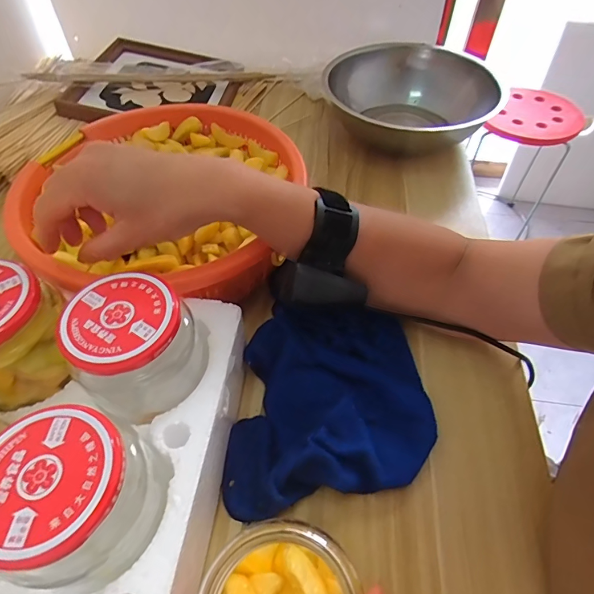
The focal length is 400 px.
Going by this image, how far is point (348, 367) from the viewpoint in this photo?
346 mm

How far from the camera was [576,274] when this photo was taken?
0.26m

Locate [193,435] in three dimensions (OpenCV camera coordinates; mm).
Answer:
(-67, 90, 258)

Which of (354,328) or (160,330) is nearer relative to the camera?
(160,330)

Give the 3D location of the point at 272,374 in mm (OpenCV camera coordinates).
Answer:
(-21, 67, 341)

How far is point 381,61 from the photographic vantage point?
619 mm

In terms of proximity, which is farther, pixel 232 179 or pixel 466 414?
pixel 466 414

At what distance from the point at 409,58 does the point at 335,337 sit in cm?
50.6

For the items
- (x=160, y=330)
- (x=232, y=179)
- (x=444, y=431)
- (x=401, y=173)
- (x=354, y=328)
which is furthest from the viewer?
(x=401, y=173)

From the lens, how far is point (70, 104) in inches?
21.67

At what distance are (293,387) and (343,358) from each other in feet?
0.17

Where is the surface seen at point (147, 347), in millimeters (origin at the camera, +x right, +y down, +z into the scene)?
(-86, 29, 231)

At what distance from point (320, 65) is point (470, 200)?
1.161ft

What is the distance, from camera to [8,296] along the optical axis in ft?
0.82

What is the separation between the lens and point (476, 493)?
0.31 meters

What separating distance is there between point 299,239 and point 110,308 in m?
0.14

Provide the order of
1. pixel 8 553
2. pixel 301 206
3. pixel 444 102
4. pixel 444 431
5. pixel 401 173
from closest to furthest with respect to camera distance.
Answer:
pixel 8 553
pixel 301 206
pixel 444 431
pixel 401 173
pixel 444 102

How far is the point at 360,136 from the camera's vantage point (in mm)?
544

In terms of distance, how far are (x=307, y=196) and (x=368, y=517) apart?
0.794 feet

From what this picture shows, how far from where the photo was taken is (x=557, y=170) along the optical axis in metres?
1.62

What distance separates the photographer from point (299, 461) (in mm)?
286

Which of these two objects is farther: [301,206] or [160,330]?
[301,206]

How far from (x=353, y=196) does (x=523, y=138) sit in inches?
37.83
